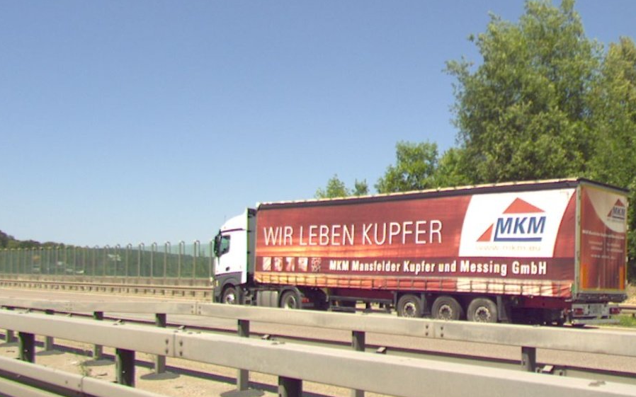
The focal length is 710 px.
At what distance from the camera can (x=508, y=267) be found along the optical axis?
57.9ft

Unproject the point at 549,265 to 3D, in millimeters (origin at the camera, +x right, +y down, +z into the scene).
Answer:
(5692, 1593, 16700)

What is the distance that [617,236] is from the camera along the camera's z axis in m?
15.3

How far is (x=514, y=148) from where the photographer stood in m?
29.6

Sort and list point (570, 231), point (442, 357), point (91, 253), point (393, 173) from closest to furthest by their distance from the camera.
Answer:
point (442, 357) → point (570, 231) → point (393, 173) → point (91, 253)

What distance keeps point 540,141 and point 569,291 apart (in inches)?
539

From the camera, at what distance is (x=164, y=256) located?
51.7 m

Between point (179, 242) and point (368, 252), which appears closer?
point (368, 252)

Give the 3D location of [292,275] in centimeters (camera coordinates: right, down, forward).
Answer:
(-81, 260, 2474)

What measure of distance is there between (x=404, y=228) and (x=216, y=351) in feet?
39.5

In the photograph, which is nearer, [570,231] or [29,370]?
[29,370]

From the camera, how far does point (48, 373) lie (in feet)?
34.8

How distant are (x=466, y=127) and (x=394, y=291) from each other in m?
13.8

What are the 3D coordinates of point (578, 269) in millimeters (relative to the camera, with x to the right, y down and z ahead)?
(6188, 1633, 15981)

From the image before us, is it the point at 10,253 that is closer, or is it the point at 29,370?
the point at 29,370

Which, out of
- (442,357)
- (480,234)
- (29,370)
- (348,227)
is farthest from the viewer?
(348,227)

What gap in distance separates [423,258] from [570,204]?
4.91 m

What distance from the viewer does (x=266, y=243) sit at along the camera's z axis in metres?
26.1

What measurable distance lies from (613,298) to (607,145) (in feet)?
47.8

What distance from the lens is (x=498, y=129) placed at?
30077 millimetres

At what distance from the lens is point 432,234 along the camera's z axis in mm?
19822

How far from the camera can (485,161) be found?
2980 centimetres

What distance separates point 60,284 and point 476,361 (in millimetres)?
56032
